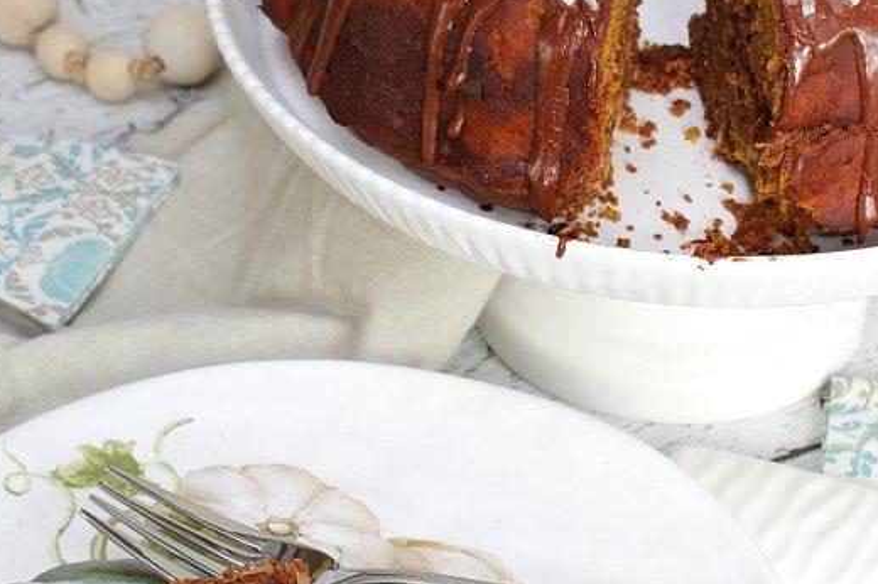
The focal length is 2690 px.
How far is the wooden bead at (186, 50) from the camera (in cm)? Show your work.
Opposite edges: (182, 3), (182, 87)
Real size ≈ 3.1 cm
Size in the image = 87 − 3 = 84 px
Distance from the camera = focal length × real size ÷ size in the image = 2690 × 3.1 ÷ 84 = 99.3 cm
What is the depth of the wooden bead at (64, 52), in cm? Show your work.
Opposite edges: (61, 22), (61, 81)
Real size ≈ 2.2 cm
Size in the image = 81 − 22 = 59 px
Distance from the camera = focal length × real size ÷ size in the image = 2690 × 2.2 ÷ 59 = 100.3 cm
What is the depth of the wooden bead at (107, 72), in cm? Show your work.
Opposite edges: (110, 47), (110, 103)
Real size ≈ 2.0 cm
Size in the image = 103 − 47 = 56 px
Distance from the camera = focal length × real size ÷ size in the image = 2690 × 2.0 ÷ 56 = 96.1 cm
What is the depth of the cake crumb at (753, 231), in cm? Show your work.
Opposite edges: (687, 245), (810, 234)
Real size ≈ 3.9 cm
Size in the image = √((810 − 687)² + (245 − 234)²) = 123 px
Distance from the camera = focal length × real size ÷ size in the image = 2690 × 3.9 ÷ 123 = 85.3 cm
